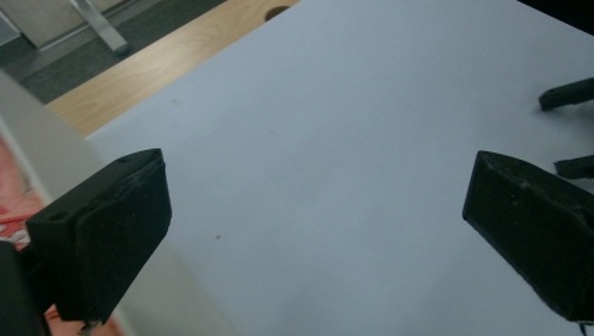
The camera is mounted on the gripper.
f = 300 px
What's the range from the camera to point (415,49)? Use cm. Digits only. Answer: 35.2
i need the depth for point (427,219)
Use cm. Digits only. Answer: 25.7
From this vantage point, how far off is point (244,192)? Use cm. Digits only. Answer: 27.6
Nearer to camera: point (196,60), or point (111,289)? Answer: point (111,289)
